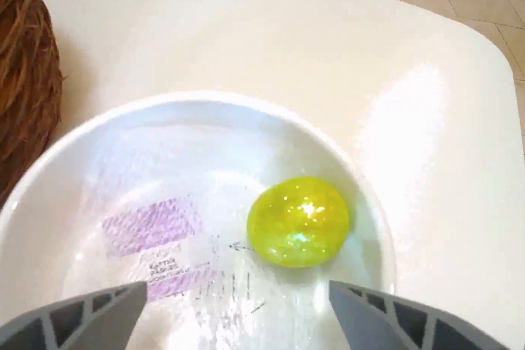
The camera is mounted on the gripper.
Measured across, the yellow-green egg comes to 4.0 centimeters.
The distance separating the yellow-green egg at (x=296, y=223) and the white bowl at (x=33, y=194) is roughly 10.0 centimeters.
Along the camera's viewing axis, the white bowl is 13.6 centimeters out.
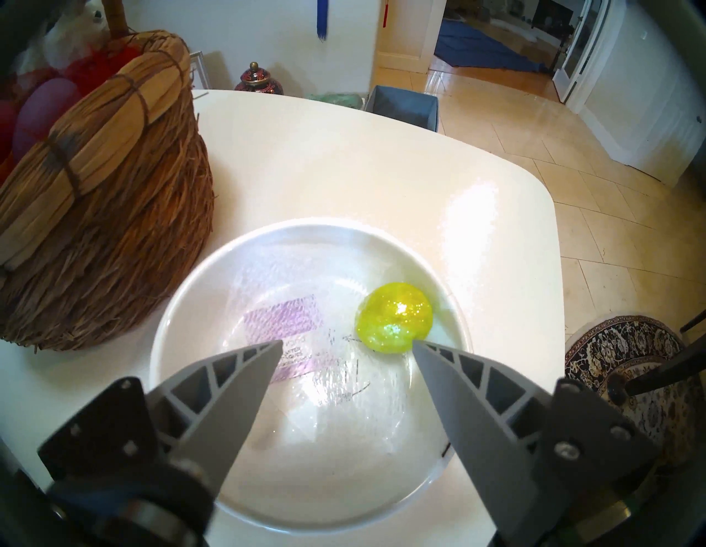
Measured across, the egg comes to 3.9 centimeters.
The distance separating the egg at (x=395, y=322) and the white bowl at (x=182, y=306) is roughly 9.9 centimeters.
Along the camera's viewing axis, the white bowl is 11.9 centimeters out.
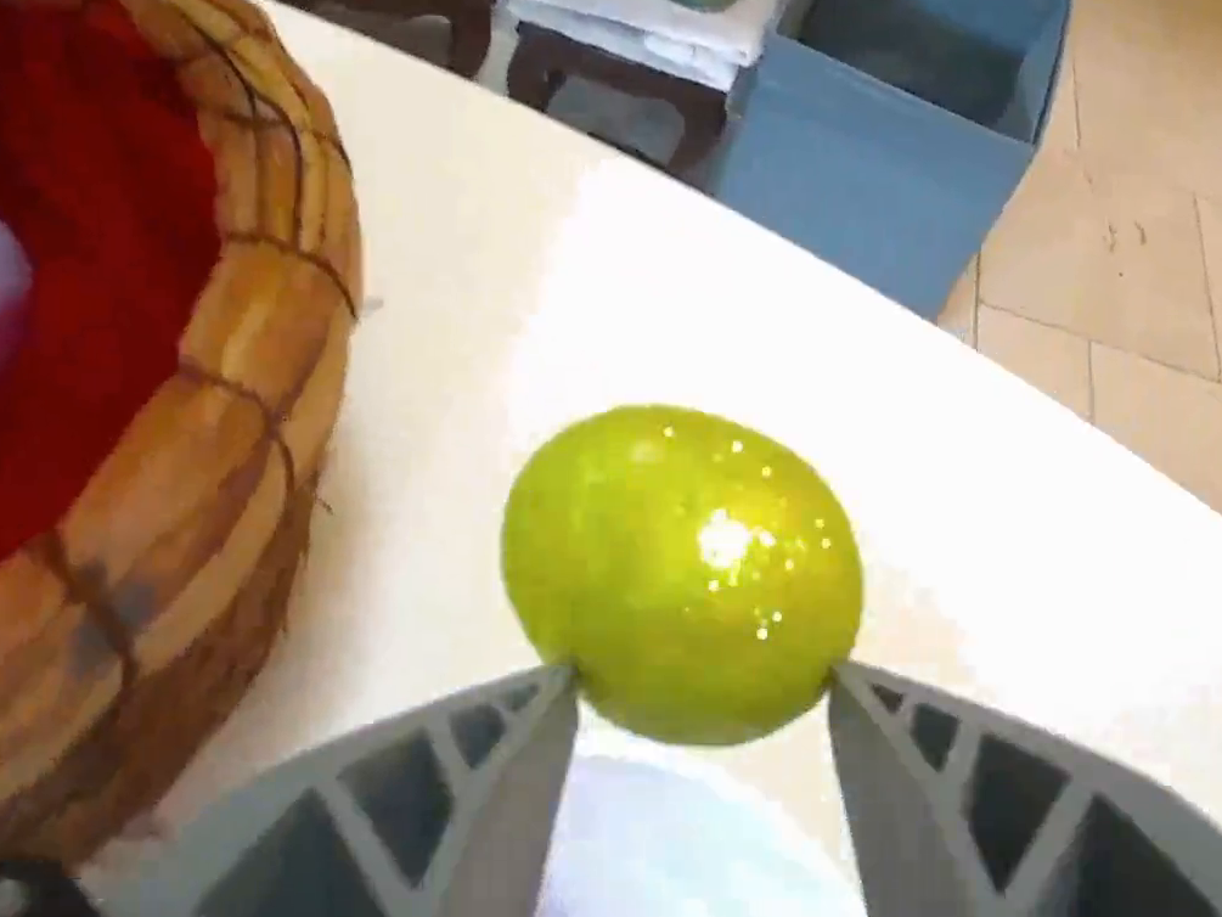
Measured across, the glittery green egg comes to 3.8 centimeters.
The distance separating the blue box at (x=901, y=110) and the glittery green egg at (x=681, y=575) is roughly 123.7 centimeters.
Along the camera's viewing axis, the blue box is 129.2 centimeters out.
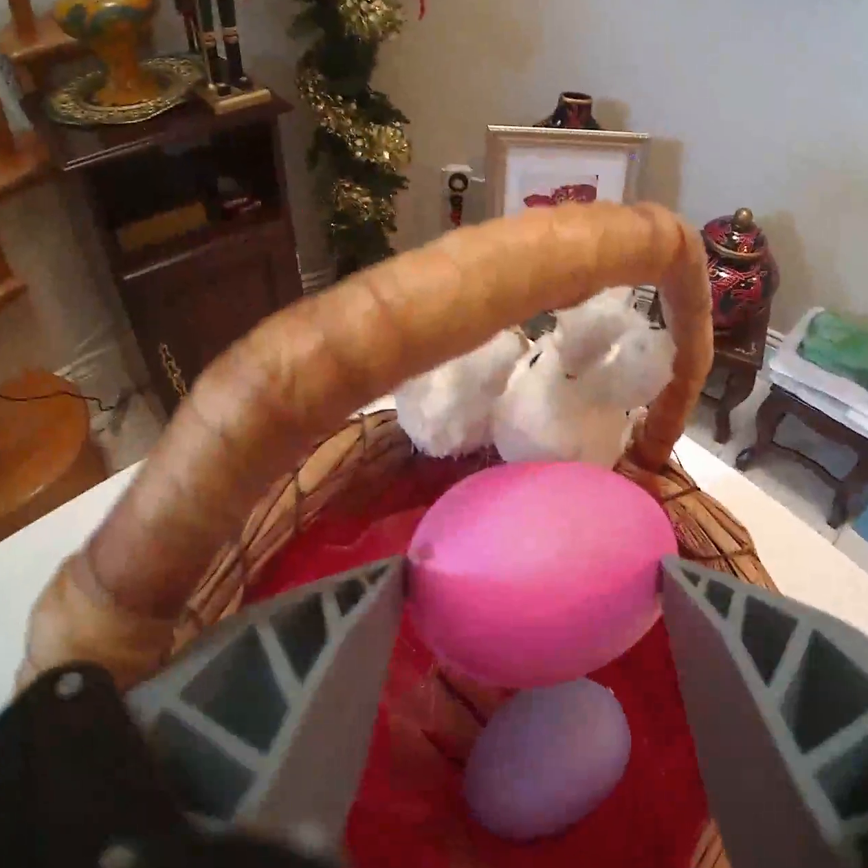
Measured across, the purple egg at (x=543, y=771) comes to 5.2 centimeters.
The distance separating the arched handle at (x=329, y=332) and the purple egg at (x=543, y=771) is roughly 15.9 centimeters.
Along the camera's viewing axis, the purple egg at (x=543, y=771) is 17.9 centimeters out.
